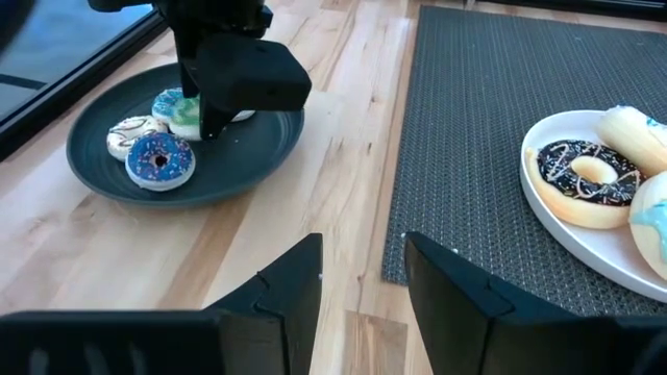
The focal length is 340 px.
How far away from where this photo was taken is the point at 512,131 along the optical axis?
0.33 m

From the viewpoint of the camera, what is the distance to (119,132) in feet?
0.92

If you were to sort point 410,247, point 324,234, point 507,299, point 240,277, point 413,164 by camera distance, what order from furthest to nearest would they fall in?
point 413,164
point 324,234
point 240,277
point 410,247
point 507,299

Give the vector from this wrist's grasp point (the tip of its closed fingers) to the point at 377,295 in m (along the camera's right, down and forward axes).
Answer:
(0.017, 0.048, 0.110)

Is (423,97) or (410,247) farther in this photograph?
(423,97)

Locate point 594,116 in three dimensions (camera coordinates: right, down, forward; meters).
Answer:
(0.248, -0.073, 0.321)

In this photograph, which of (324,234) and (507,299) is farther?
(324,234)

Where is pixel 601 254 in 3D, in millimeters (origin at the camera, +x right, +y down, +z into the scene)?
(186, 44, 233)

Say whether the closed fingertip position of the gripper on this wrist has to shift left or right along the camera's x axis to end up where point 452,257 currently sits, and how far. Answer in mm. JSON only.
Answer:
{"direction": "right", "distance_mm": 19}

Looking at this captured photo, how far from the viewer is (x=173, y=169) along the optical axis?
0.841 feet

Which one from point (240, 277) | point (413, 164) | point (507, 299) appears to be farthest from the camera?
point (413, 164)

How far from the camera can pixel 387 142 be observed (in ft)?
1.04

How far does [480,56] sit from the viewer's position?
1.416 ft

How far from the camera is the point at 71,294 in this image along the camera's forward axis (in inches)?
8.41

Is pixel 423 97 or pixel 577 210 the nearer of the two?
pixel 577 210

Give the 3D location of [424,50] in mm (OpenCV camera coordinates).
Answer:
(116, -185, 439)

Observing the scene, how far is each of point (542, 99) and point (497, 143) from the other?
10.7 centimetres

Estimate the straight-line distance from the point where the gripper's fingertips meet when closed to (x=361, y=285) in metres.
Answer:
0.12

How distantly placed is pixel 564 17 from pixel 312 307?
2.112 feet

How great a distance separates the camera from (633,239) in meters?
0.24

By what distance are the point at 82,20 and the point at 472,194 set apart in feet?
9.28

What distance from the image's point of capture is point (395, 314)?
0.21m

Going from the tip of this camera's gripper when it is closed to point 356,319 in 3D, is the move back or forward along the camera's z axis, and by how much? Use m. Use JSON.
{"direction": "forward", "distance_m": 0.099}

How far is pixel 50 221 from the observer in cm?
24.9

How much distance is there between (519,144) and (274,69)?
0.25 meters

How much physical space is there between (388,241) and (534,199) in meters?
0.12

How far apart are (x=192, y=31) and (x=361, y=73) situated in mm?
203
